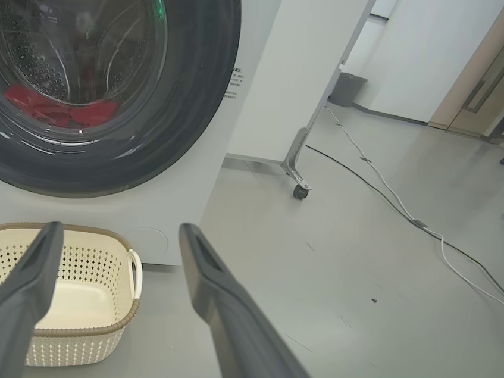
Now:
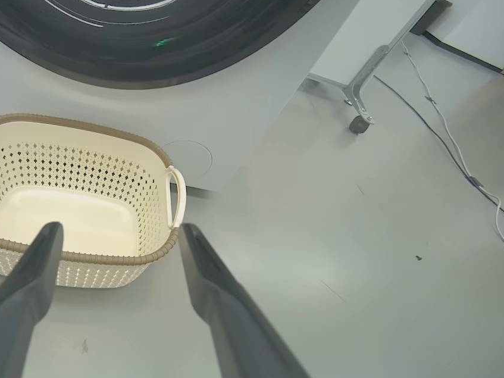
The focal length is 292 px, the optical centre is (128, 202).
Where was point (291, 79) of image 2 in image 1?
[208, 175]
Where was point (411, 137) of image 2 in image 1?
[352, 194]
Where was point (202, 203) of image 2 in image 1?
[167, 276]
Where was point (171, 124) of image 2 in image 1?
[128, 217]
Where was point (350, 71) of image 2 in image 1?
[283, 150]
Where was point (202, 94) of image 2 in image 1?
[146, 194]
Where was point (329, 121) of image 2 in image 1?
[276, 192]
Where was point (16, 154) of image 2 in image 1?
[6, 255]
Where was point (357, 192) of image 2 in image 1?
[309, 250]
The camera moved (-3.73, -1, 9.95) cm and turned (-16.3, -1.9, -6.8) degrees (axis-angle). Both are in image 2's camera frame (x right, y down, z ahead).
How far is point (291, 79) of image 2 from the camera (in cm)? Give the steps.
Match in image 1: (208, 175)
Lens distortion: small
With the camera's turn undone = (208, 175) rotated by (16.3, 1.9, 6.8) degrees = (232, 97)
Parallax in x = 232 − 291 = -59 px
Pixels from centre = 232 − 128 = 104 px
Depth = (focal length × move right − pixels from centre × move ahead) / parallax = (292 × (-3.73) − 104 × 9.95) / (-59) = (-1089.16 − 1034.8) / (-59) = -2123.96 / (-59) = 36.0 cm
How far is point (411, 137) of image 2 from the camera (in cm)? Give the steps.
Match in image 1: (352, 194)
Lens distortion: too large to triangulate
Depth ≈ 100.4 cm
